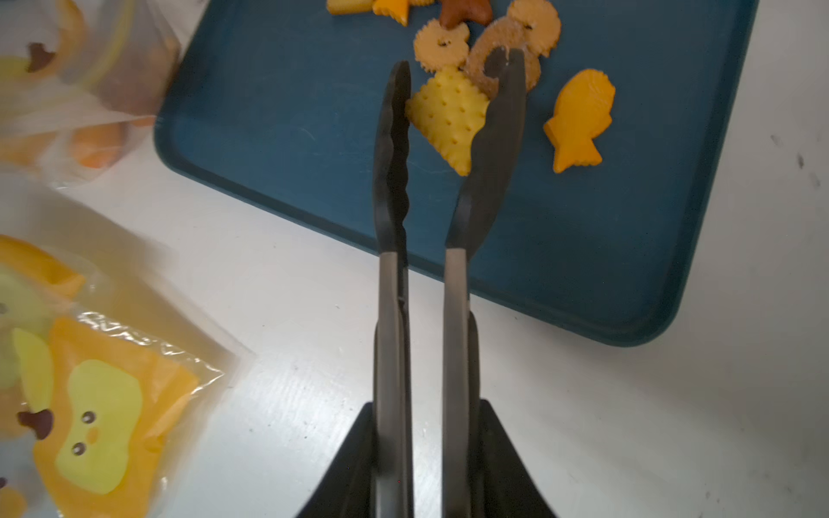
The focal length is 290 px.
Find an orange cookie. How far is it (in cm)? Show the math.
Pixel: (441, 49)
Endpoints: (413, 45), (468, 46)
Size in the image = √((468 - 413)² + (46 - 45)²) = 55 px
Real size ≈ 3.9 cm
Distance = focal length × real size / size in the image = 290 × 3.9 / 55 = 20.6 cm
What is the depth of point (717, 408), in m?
0.175
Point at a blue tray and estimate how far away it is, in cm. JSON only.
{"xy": [266, 126], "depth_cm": 21.9}
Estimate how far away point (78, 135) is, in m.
0.214
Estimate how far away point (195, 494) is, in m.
0.194
